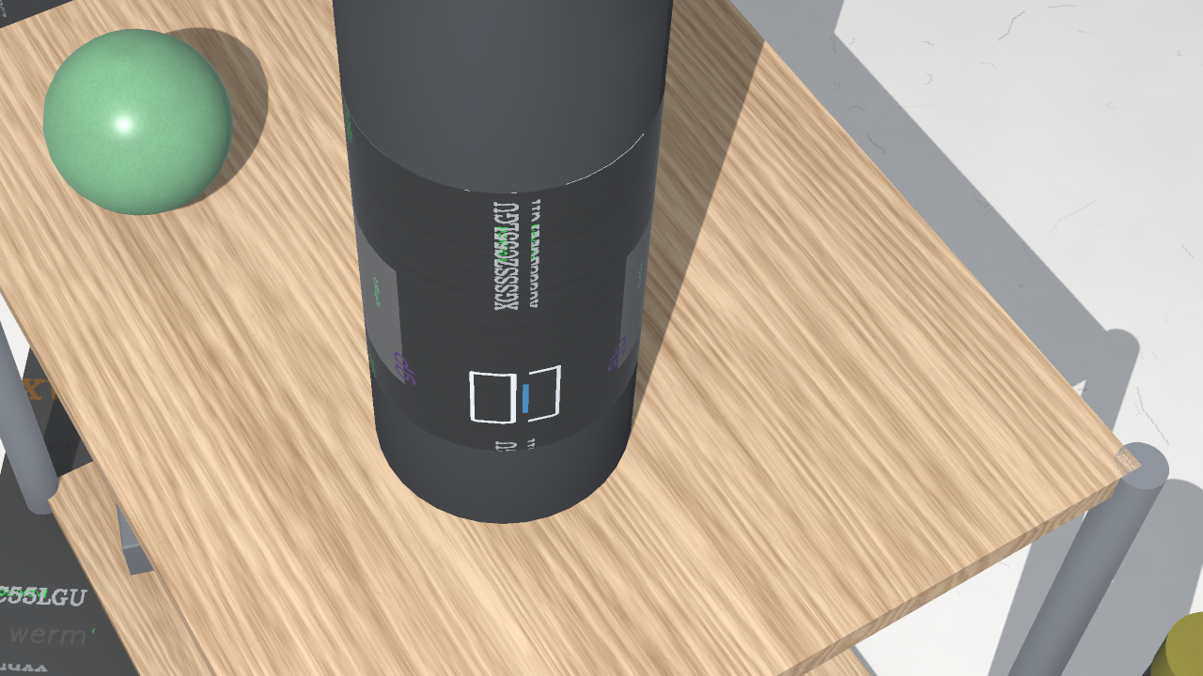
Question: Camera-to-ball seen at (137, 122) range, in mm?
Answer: 579 mm

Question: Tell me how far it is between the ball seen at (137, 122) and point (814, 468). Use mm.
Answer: 222 mm

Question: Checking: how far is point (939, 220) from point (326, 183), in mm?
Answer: 441 mm

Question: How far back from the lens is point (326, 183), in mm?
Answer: 633 mm

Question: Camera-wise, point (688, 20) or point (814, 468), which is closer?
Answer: point (814, 468)

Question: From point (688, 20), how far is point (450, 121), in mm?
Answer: 271 mm

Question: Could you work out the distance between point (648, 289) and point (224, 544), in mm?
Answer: 152 mm

